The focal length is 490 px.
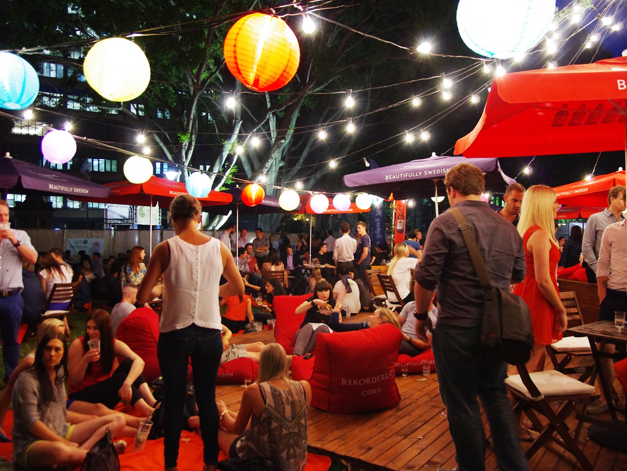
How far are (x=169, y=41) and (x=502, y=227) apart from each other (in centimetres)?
1176

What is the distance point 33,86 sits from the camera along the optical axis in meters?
4.79

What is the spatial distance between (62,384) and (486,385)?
2819mm

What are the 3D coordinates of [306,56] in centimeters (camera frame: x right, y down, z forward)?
(-24, -593, 1619)

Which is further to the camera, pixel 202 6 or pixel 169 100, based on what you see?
pixel 169 100

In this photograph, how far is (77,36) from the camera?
46.9 ft

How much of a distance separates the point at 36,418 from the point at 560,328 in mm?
3571

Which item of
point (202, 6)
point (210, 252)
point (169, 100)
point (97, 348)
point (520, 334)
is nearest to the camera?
point (520, 334)

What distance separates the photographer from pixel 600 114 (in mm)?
4615

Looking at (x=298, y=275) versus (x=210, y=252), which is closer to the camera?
(x=210, y=252)

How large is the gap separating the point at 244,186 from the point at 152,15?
16.1 ft

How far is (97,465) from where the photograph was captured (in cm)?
297

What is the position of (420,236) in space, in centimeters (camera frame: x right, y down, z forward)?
(298, 2, 1377)

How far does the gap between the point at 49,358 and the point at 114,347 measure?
2.91ft

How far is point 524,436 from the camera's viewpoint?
12.1ft

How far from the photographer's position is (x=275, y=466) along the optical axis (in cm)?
293

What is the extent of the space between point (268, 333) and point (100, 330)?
13.7 feet

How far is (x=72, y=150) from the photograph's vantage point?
7091 millimetres

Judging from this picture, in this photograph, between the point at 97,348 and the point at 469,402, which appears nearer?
the point at 469,402

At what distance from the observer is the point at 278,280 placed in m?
9.97

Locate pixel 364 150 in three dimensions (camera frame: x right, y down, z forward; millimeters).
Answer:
(2361, -3915, 22589)

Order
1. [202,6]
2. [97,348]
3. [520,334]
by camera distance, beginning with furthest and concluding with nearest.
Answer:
[202,6], [97,348], [520,334]

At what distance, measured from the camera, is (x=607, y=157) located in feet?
72.6
